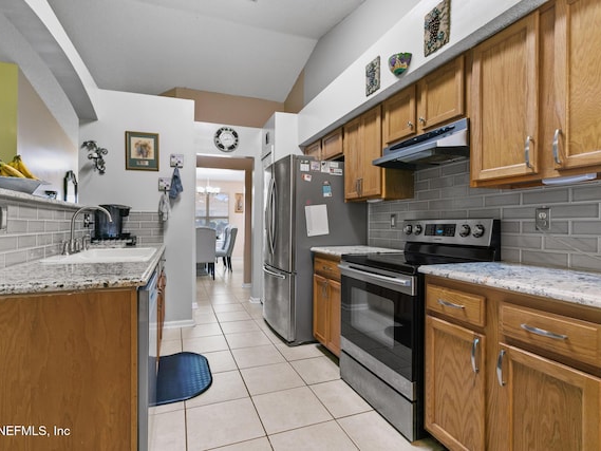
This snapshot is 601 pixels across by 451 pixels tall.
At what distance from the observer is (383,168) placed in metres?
2.48

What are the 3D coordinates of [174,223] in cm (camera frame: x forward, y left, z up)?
(336, 138, 2)

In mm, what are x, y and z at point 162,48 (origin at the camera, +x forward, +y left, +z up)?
(3951, 1783, 2282)

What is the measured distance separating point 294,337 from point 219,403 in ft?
3.35

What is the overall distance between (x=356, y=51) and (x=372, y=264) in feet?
8.25

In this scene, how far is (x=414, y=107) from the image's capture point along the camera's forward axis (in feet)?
7.02

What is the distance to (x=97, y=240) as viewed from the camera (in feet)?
9.08

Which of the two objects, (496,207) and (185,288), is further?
(185,288)

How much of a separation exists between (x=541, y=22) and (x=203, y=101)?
14.0 feet

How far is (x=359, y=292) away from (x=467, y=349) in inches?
30.6

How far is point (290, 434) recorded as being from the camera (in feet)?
5.31

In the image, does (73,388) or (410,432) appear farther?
(410,432)

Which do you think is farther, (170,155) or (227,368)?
(170,155)

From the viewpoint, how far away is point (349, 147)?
2.93 metres

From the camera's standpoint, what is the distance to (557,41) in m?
1.32

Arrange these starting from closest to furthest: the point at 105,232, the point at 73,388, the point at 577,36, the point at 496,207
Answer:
the point at 73,388 < the point at 577,36 < the point at 496,207 < the point at 105,232

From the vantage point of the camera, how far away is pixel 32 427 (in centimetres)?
93

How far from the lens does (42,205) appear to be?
1628 mm

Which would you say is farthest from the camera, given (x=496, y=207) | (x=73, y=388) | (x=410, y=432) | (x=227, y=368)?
(x=227, y=368)

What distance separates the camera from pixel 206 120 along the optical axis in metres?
4.68

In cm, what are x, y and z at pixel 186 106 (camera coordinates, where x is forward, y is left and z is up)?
(342, 127, 133)

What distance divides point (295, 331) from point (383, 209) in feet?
4.52

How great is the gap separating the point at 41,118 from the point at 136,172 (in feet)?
5.97
